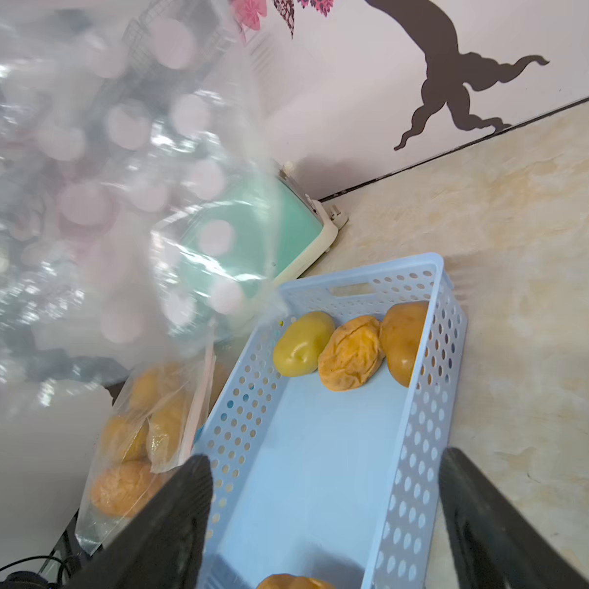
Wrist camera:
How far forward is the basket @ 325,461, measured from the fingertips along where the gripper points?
~0.169 meters.

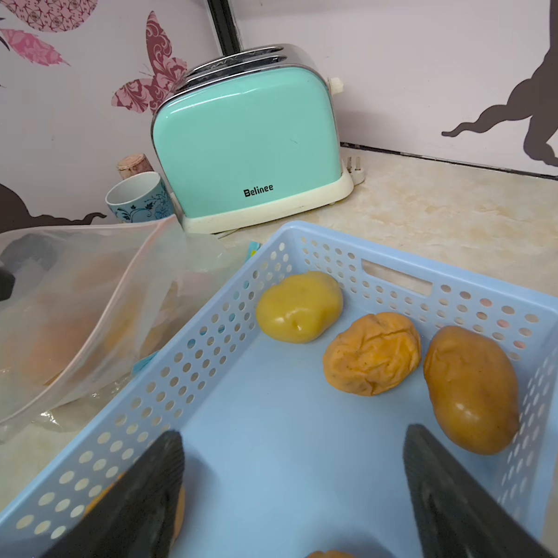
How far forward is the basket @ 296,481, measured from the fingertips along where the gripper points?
~0.089 meters.

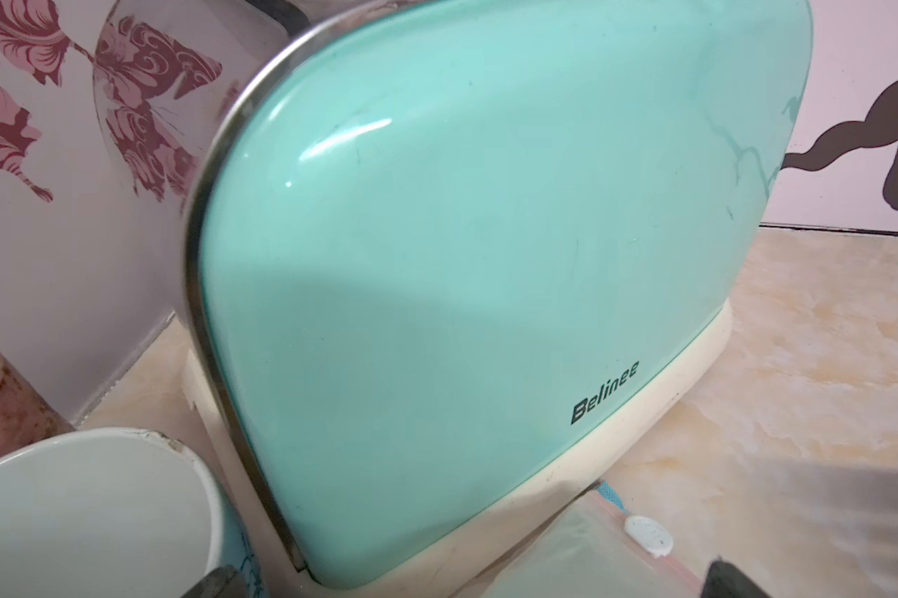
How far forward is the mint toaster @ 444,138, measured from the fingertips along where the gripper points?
~0.033 meters.

